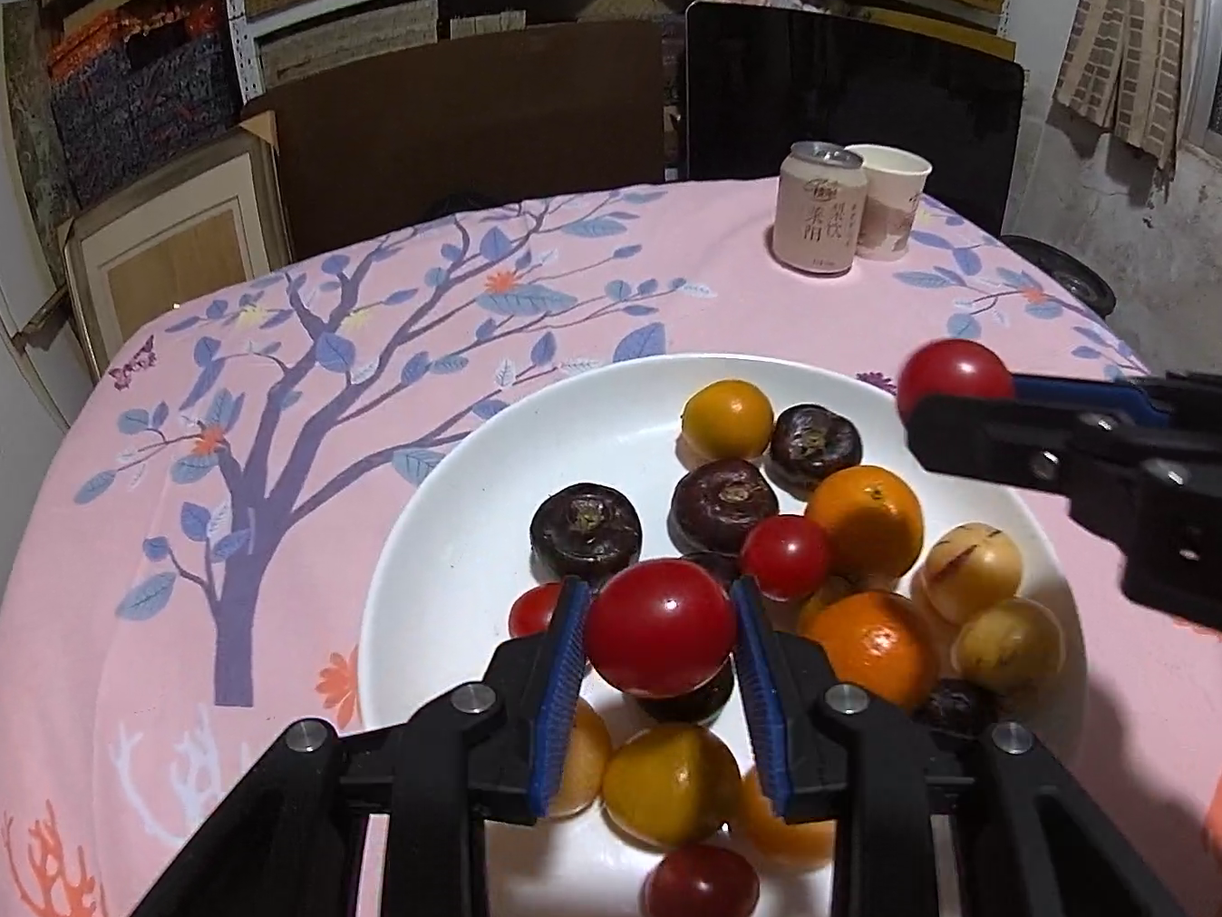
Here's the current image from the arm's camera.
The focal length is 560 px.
> Does the red tomato fit in 2 inches of space side to side?
Yep
> What's the depth of the red tomato in this frame, in inches? Roughly is fine.
4 inches
> Depth check: which is nearer the camera, the tabletop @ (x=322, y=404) or the dark fruit?
The dark fruit
> For this image, determine the depth of the glossy white glazed plate. Give it in inches. Roughly is fine.
8 inches
